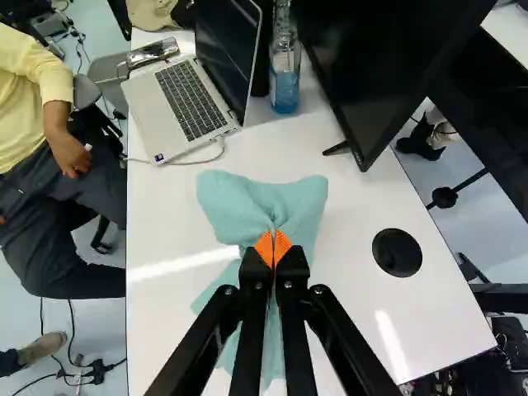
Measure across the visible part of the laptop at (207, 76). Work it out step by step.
Physical span ~ 36.3 cm
Edge pixels: (145, 146), (262, 15)
Apparent span = sqrt((262 - 145)**2 + (146 - 15)**2) = 176 px
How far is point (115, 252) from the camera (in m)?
1.17
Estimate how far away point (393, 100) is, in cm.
25.9
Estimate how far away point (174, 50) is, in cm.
58.8
